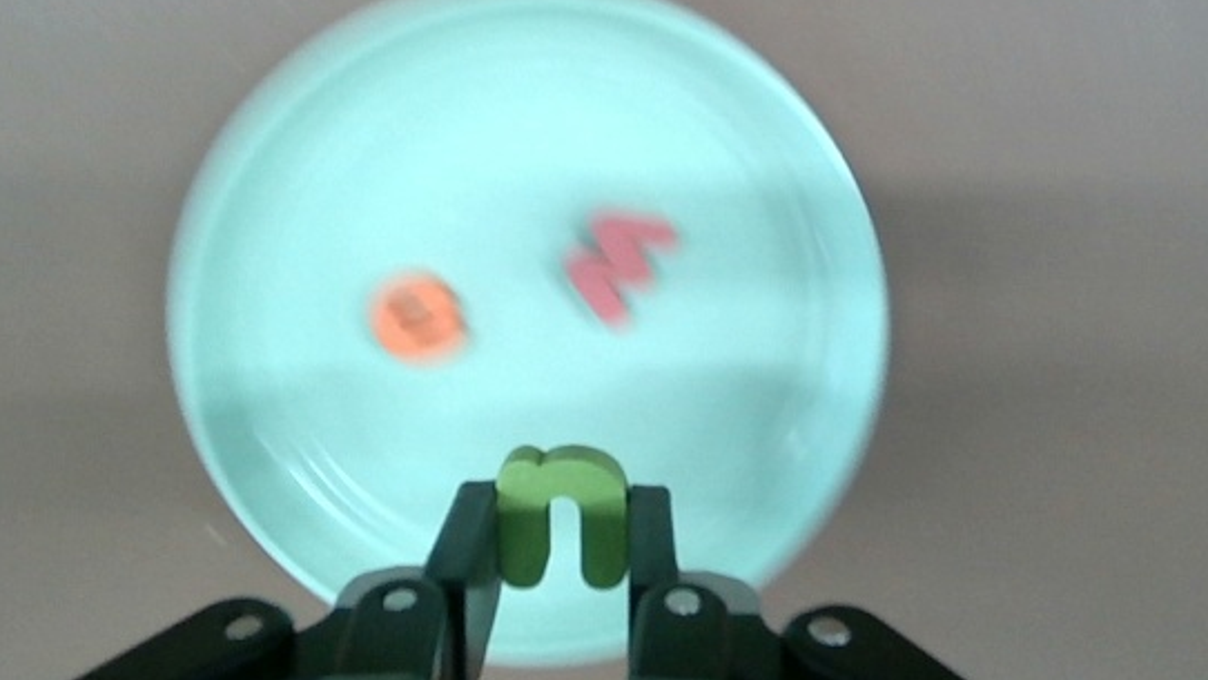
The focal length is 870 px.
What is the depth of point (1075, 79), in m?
0.269
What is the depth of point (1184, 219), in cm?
28.1
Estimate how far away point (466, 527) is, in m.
0.141
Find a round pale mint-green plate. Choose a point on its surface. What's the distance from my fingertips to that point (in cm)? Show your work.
Where the fingertips would meet: pixel (568, 538), depth ≈ 16.4 cm
Round pale mint-green plate: pixel (453, 137), depth ≈ 24.9 cm
Forward = object depth − fingertip depth = 24.9 − 16.4 = 8.5 cm
Right of the fingertips ≈ -3.9 cm
Down from the fingertips ≈ -8.5 cm
Total distance = √(forward² + right² + down²) = √(8.5² + (-3.9)² + (-8.5)²) = 12.6 cm
